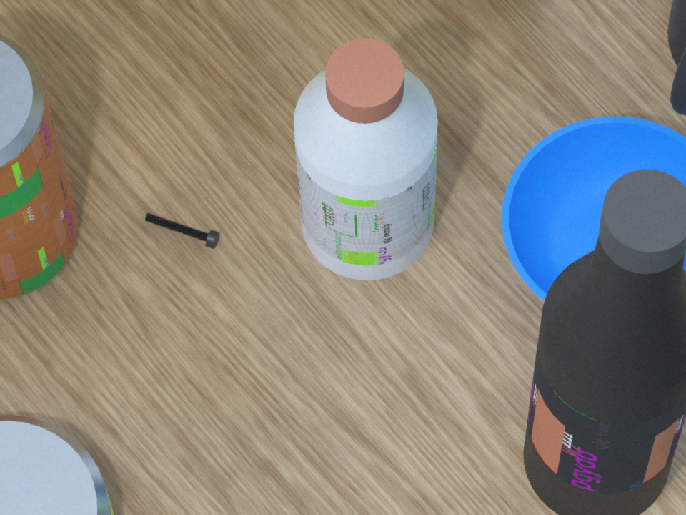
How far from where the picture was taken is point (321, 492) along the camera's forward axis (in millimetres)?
1026

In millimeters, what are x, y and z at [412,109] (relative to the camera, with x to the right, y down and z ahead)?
(27, -57, 979)

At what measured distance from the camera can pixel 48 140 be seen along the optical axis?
984 millimetres

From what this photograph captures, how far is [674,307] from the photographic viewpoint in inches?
34.16

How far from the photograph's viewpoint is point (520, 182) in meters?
1.054

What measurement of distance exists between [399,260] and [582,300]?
191mm

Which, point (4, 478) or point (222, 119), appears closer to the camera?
point (4, 478)

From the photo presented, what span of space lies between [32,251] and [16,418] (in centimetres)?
7.1

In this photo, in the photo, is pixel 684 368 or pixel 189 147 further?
pixel 189 147

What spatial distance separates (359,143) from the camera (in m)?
0.973

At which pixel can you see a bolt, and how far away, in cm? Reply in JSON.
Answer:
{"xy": [185, 229], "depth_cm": 107.1}

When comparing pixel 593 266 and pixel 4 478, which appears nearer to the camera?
pixel 593 266

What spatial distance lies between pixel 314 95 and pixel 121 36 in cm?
16.1

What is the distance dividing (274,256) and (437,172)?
8.0 centimetres

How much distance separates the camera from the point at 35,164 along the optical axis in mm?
980

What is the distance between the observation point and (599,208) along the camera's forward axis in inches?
42.23

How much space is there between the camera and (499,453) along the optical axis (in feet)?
3.385

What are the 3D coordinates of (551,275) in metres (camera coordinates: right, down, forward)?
(0.087, 0.008, 1.056)
